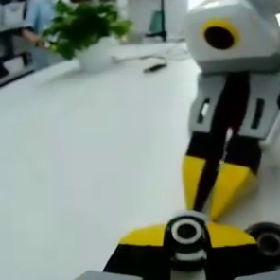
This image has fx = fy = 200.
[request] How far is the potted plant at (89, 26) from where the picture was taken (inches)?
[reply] about 25 inches
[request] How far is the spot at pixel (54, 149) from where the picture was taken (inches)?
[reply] about 11 inches
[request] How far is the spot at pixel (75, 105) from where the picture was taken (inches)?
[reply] about 17 inches
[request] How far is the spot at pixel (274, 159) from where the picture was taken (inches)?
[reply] about 7 inches
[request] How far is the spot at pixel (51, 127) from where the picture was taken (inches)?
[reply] about 13 inches
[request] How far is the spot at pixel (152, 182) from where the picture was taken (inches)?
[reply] about 8 inches
